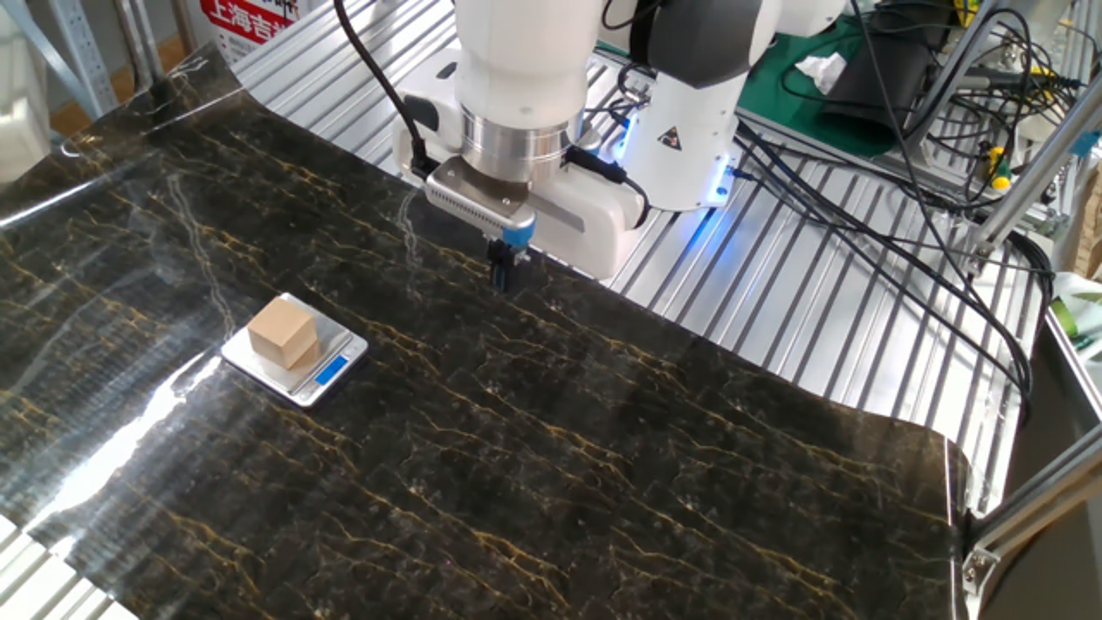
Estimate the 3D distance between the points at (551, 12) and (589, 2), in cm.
2.5
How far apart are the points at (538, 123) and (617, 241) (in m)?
0.11
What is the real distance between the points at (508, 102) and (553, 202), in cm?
9.2
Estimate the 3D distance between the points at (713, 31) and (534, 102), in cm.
11.4
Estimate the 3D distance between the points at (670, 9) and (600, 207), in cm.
13.4
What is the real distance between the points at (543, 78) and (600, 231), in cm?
12.2
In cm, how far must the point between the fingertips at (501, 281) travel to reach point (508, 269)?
3.5
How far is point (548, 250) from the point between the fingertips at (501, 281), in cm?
10.9
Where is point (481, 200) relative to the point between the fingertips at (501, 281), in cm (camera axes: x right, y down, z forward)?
-1.0, -5.8, -9.5
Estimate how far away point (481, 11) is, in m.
0.43
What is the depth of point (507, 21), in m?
0.43
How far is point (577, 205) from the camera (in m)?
0.54
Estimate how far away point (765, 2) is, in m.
0.46
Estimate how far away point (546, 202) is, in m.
0.55
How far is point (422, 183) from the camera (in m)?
0.62
